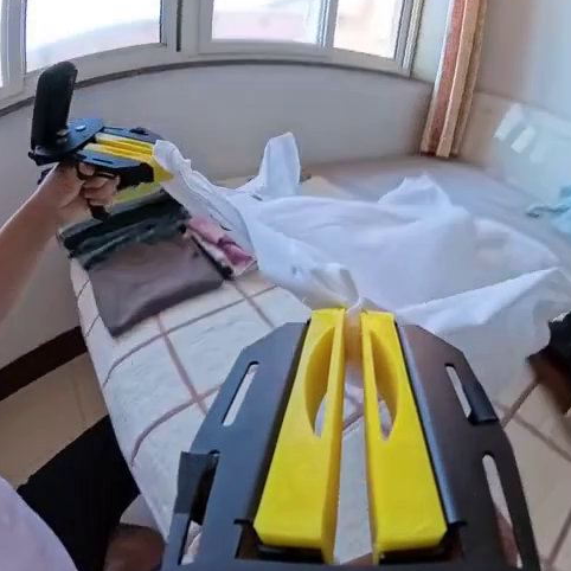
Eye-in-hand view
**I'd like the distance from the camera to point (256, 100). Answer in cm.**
133.9cm

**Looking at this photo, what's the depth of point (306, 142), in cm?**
154.8cm

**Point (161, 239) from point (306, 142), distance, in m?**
0.944m

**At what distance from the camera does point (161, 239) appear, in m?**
0.905m

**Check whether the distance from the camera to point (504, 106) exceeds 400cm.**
no

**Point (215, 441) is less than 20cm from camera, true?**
yes

